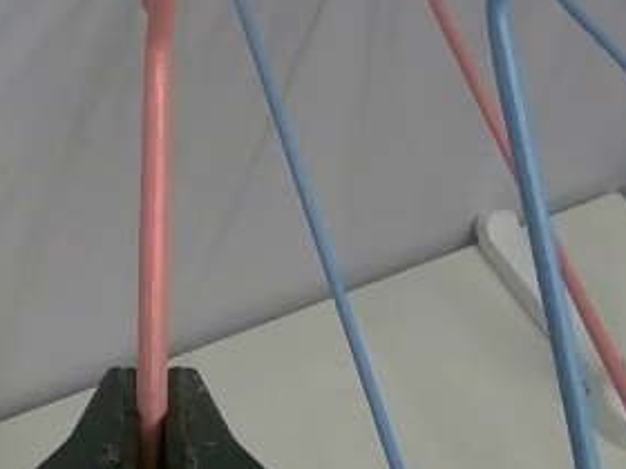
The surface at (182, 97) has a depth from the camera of 18.5 in.
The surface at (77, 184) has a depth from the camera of 18.5 in.
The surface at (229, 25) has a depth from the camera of 17.8 in.
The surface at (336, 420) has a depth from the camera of 24.5 in.
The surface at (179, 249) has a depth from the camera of 22.2 in.
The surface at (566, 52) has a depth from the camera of 25.6 in.
